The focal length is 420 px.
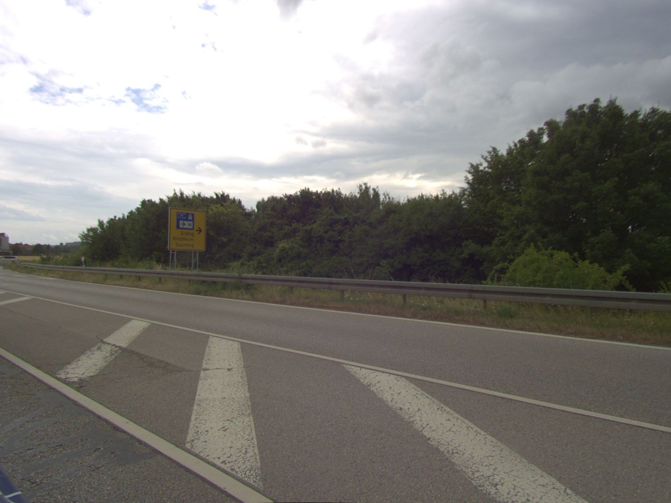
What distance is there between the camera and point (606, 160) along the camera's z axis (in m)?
17.5

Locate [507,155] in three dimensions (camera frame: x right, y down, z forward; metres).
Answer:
(9.64, -5.27, 24.21)

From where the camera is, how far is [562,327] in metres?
7.78

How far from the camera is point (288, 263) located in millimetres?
25067

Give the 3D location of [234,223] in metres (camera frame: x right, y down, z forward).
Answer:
(-7.83, -2.11, 31.97)

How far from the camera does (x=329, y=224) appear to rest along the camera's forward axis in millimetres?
27025

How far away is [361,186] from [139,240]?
17391 millimetres

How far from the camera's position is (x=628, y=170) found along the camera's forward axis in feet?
54.3

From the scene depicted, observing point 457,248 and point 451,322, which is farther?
point 457,248

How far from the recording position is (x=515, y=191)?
2143 cm

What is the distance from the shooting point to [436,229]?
21621mm

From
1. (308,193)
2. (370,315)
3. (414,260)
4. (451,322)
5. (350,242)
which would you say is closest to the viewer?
(451,322)

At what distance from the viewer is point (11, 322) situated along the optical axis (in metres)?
8.90

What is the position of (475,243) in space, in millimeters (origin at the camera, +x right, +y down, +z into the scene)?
(7273, -423, 22310)

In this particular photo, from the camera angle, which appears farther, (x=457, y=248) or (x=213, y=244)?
(x=213, y=244)

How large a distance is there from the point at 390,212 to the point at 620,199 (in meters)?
11.2

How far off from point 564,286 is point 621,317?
1.90 meters

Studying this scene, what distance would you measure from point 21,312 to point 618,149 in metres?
21.4

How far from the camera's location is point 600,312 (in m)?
8.17

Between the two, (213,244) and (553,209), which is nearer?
(553,209)

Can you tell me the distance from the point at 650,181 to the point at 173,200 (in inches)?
1238

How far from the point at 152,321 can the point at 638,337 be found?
29.9ft

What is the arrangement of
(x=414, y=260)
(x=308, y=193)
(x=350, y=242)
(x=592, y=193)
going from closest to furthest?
(x=592, y=193), (x=414, y=260), (x=350, y=242), (x=308, y=193)
